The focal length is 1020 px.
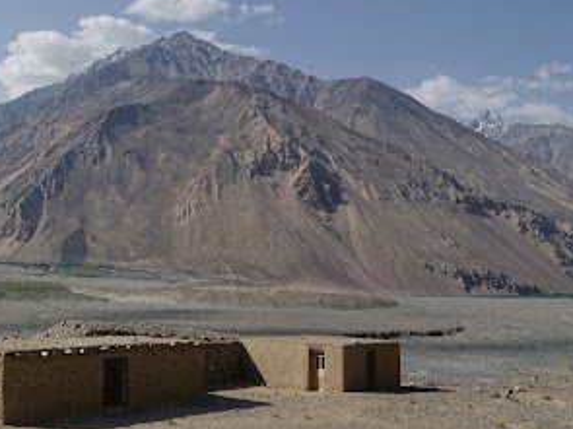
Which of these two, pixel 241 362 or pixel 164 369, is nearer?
pixel 164 369

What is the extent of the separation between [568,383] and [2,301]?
4748 centimetres

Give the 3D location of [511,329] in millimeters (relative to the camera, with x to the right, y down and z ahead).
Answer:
(13971, 7110, 63133)

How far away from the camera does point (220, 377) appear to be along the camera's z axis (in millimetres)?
28048

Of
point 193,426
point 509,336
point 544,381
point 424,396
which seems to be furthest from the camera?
point 509,336

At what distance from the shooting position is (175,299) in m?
77.2

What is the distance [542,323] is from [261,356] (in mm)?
44445

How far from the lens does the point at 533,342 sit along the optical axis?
5389 cm

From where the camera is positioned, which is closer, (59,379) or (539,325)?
(59,379)

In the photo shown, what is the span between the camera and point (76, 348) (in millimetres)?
22239

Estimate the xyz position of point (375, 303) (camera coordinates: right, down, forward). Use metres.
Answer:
(6.93, 6.93, 79.05)

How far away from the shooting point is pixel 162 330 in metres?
30.7

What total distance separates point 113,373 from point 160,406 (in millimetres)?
1411

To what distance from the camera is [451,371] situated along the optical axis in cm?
3918

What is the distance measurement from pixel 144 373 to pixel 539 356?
2753 centimetres

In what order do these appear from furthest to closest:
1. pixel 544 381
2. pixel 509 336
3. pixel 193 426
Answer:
pixel 509 336
pixel 544 381
pixel 193 426

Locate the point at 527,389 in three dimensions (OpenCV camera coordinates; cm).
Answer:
(702, 510, 2968)

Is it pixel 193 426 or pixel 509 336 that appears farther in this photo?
pixel 509 336

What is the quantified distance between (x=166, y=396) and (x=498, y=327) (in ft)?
143

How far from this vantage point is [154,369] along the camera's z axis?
2384 cm

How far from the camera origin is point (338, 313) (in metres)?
71.5

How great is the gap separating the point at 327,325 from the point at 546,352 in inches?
636

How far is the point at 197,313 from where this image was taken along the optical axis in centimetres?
6543
